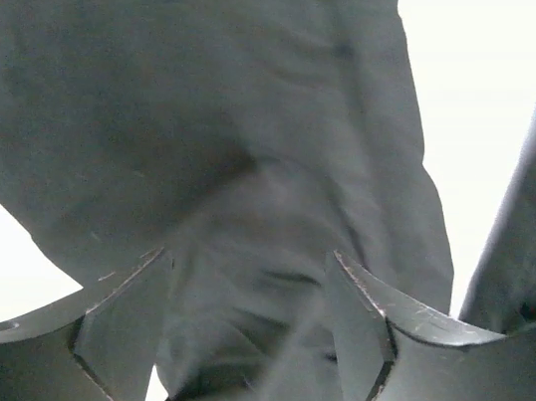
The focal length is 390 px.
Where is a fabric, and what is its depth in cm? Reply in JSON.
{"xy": [224, 118], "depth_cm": 18.3}
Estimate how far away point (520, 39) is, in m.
0.18
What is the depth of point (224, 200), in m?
0.20
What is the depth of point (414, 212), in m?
0.21
